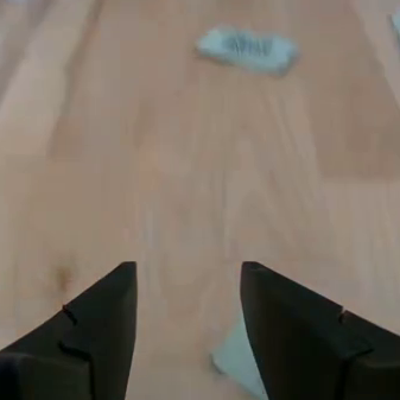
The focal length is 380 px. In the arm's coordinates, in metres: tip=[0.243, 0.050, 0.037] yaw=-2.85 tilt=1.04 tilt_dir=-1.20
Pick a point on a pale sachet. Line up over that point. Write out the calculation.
Pale sachet: pixel (235, 350)
Going straight down, the gripper lands at: (195, 334)
Error right in the image ≈ 0.014 m
Error up in the image ≈ -0.006 m
Image right, in the arm's axes = (cos(yaw), sin(yaw)) = (cos(-2.85), sin(-2.85)) = (-0.958, -0.287)
Image up, in the arm's axes = (-sin(yaw), cos(yaw)) = (0.287, -0.958)
Move = error right × image right + error up × image up = 0.014 × (-0.958, -0.287) + (-0.006) × (0.287, -0.958) = (-0.015, 0.002) m
Goal = tip + move = (0.243, 0.050) + (-0.015, 0.002) = (0.228, 0.052) m
Distance to move = √((-0.015)² + 0.002²) = 0.015 m
Lined up before moving (within 0.02 m)? 0.015 < 0.02, so yes
